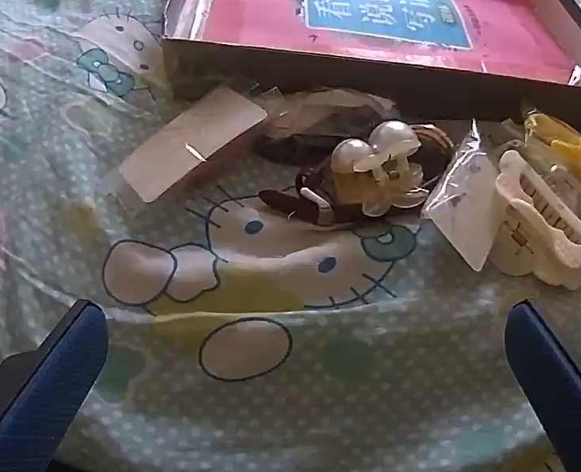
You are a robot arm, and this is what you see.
Operator: Where along the depth axis is the point at x=34, y=381, counting from the camera?
Robot: 7.9 cm
Operator: please estimate depth for the point at x=580, y=35
Robot: 30.9 cm
Operator: How far is the point at x=417, y=213 from me, looking through this camera?
Robot: 22.4 cm
Operator: From this vantage point, how far off is the point at x=65, y=155?
Robot: 22.6 cm
Operator: Checking: how far is the point at x=156, y=16 from my camera right now?
Robot: 30.1 cm
Operator: How far is the point at x=417, y=213 from the point at x=396, y=133?
Robot: 3.9 cm
Operator: How far does the camera sit from the point at x=66, y=298?
Robot: 19.5 cm
